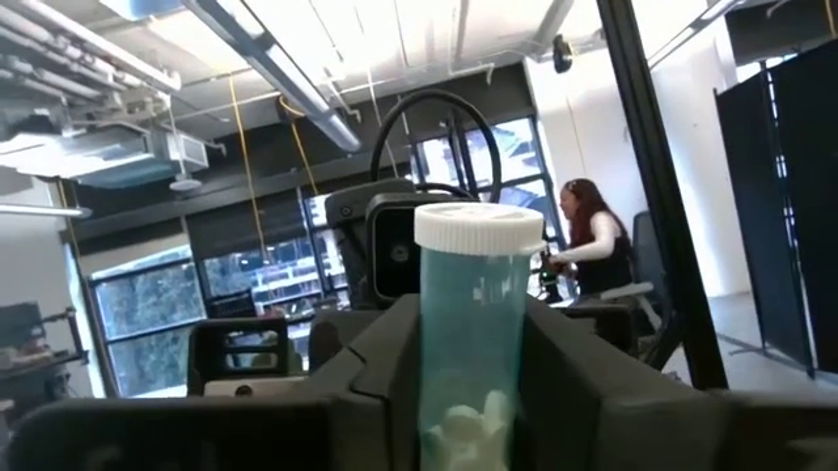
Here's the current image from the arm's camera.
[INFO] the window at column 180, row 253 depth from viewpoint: 463.7 centimeters.
